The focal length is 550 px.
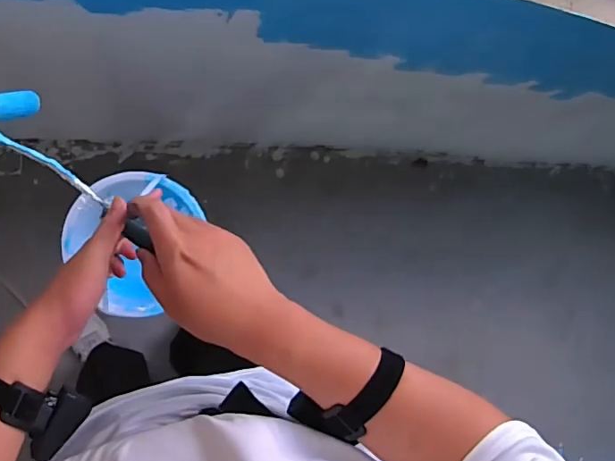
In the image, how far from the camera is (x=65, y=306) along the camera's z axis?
41.0 centimetres

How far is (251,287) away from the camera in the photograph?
1.431ft

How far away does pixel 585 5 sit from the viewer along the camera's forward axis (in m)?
0.647

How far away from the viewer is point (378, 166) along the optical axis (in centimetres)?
166.2

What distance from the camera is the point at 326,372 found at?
416 millimetres

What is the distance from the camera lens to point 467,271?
1666 mm

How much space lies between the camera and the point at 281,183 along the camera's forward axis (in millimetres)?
1535

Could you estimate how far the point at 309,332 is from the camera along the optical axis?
1.394 feet
